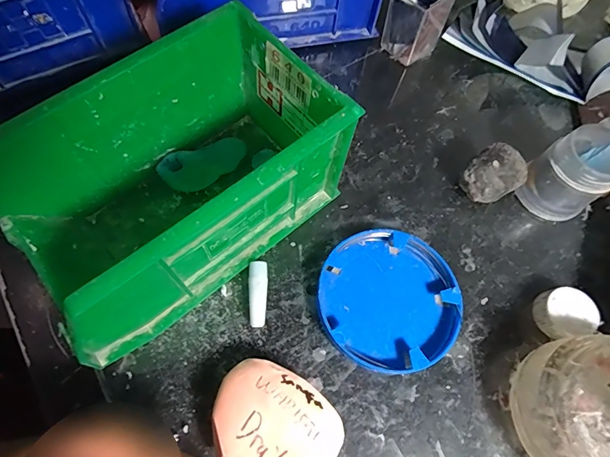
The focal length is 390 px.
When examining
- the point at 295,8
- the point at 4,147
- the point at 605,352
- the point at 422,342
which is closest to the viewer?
the point at 4,147

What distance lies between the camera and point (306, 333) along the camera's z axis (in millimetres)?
232

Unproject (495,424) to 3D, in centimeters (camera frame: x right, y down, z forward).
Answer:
(10.2, 10.5, 22.0)

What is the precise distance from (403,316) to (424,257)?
4.0cm

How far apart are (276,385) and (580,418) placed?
13.5 cm

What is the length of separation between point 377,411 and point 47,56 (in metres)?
0.325

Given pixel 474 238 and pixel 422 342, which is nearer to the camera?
pixel 422 342

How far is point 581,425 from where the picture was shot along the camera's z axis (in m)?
0.179

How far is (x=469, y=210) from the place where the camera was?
0.875 feet

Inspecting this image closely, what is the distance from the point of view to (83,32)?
0.270 metres

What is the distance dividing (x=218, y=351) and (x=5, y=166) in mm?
145

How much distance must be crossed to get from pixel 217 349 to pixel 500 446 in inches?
6.32

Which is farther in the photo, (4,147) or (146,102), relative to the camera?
(146,102)

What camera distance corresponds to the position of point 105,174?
0.736 feet

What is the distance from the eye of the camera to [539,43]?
11.58 inches

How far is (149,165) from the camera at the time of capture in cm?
24.6

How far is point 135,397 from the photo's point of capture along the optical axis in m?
0.209

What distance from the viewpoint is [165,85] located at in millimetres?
207

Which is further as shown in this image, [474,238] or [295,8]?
[295,8]

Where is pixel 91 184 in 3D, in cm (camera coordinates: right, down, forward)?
(-12.6, -2.6, 22.2)

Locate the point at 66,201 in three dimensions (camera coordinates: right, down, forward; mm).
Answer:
(-138, -16, 218)

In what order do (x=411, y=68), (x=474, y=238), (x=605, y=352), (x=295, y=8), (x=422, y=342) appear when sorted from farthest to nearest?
(x=411, y=68) > (x=295, y=8) > (x=474, y=238) > (x=422, y=342) > (x=605, y=352)

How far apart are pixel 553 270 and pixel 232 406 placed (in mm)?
211
